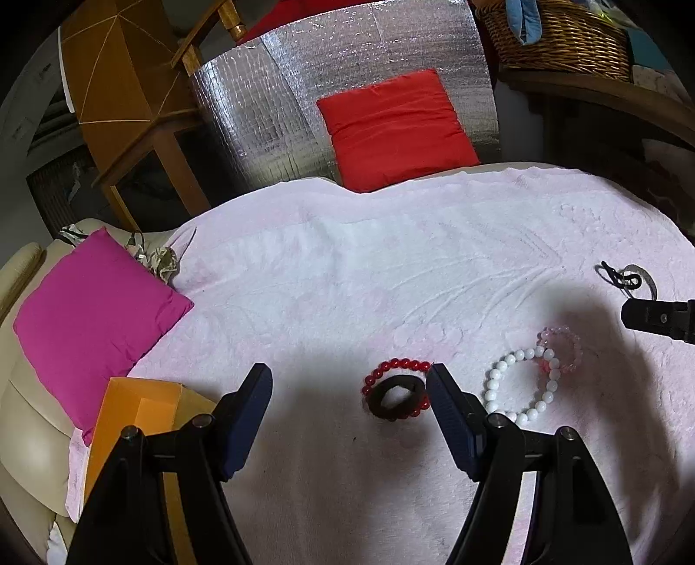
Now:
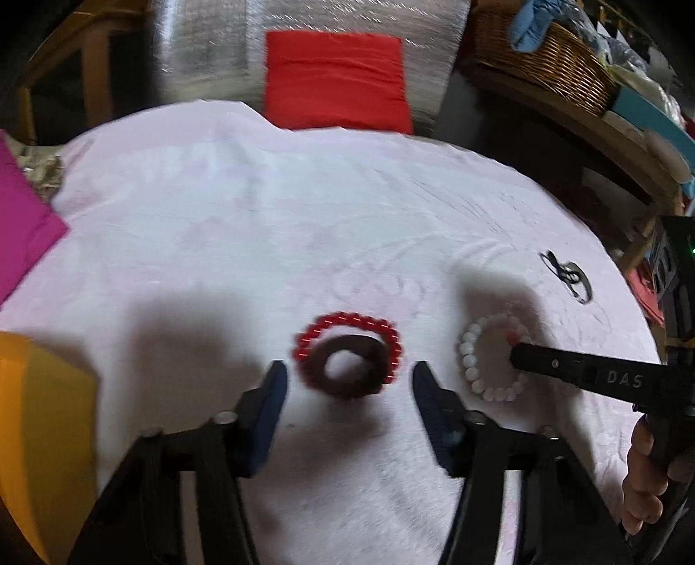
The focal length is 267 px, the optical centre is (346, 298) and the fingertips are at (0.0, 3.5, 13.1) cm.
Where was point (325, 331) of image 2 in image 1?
[384, 373]
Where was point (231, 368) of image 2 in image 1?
[318, 410]
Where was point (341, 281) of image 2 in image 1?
[398, 335]
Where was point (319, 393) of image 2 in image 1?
[376, 418]
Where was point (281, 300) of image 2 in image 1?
[355, 355]
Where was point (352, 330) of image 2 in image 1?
[403, 371]
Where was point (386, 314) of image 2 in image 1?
[430, 357]
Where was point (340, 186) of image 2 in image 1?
[405, 248]
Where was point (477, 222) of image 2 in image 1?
[527, 251]
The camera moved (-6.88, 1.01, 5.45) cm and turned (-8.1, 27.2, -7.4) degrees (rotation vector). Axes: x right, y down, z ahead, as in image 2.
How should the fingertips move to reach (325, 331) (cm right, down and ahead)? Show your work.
Match in image 1: (384, 373)
Lens distortion: small
With the camera's turn undone = (384, 373) rotated by (8.1, -27.2, 7.4) degrees = (246, 332)
Shift in x = 246 - 325 = -79 px
Pixels from centre = 246 - 346 = -100 px
Depth = (focal length × move right - pixels from centre × move ahead) / shift = (267 × (-6.88) - (-100) × 5.45) / (-79) = (-1836.96 - (-545)) / (-79) = -1291.96 / (-79) = 16.4 cm
Right of the camera = (x - centre x) × depth / focal length = (325 - 346) × 16.4 / 267 = -1.3 cm
Down from the camera = (y - centre y) × depth / focal length = (331 - 298) × 16.4 / 267 = 2.0 cm
From the fingertips = (right, down, depth) - fingertips = (-1.3, 2.0, 16.4) - (0.0, 3.5, 13.1) = (-1.3, -1.5, 3.3) cm
Between the fingers? no
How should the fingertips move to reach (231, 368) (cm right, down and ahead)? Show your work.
Match in image 1: (318, 410)
Lens distortion: too large to triangulate
Estimated depth ≈ 14.4 cm
Right of the camera ≈ -6.8 cm
Down from the camera ≈ 4.1 cm
From the fingertips = (right, down, depth) - fingertips = (-6.8, 4.1, 14.4) - (0.0, 3.5, 13.1) = (-6.8, 0.6, 1.3) cm
Between the fingers? no
